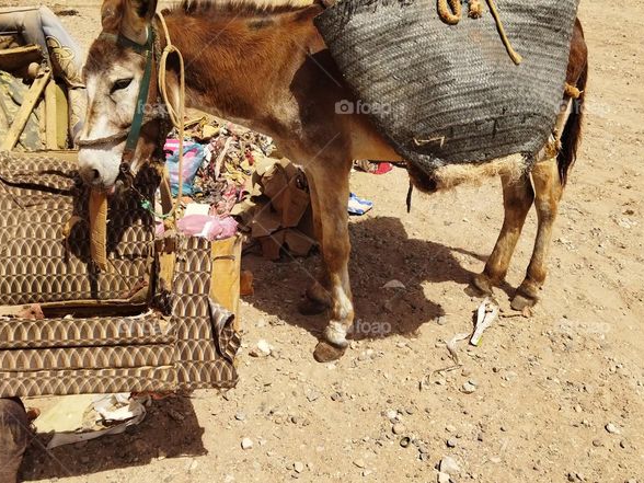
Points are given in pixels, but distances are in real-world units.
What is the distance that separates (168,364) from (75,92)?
3430 millimetres

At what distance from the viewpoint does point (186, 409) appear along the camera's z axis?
3.74 meters

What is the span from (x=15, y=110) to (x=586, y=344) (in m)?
4.76

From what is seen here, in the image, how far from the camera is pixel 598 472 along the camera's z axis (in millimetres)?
3382

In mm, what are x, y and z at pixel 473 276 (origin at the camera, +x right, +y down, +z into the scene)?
(1208, 279, 5023)

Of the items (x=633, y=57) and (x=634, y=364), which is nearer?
(x=634, y=364)

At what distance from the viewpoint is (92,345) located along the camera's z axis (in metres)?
3.00

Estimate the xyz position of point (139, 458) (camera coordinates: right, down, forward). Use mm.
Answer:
(-974, 1162, 3443)

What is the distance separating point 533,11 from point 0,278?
329 cm

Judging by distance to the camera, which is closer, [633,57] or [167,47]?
[167,47]

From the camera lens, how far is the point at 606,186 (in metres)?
6.17

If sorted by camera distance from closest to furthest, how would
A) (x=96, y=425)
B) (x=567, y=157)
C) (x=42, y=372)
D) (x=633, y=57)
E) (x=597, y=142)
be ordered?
(x=42, y=372)
(x=96, y=425)
(x=567, y=157)
(x=597, y=142)
(x=633, y=57)

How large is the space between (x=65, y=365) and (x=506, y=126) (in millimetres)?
2526

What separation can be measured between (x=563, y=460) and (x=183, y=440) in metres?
2.10

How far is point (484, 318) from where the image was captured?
4520 millimetres

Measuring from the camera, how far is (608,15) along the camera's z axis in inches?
446

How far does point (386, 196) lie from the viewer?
19.7ft

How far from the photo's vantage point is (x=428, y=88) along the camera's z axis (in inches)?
129

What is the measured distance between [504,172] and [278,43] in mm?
1458

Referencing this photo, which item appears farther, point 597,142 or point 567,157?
point 597,142

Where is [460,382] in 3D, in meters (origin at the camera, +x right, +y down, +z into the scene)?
(0.88, 0.90, 4.02)

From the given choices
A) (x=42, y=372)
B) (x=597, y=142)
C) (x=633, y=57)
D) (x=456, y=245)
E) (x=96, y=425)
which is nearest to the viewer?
(x=42, y=372)

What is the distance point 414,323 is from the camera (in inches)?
178
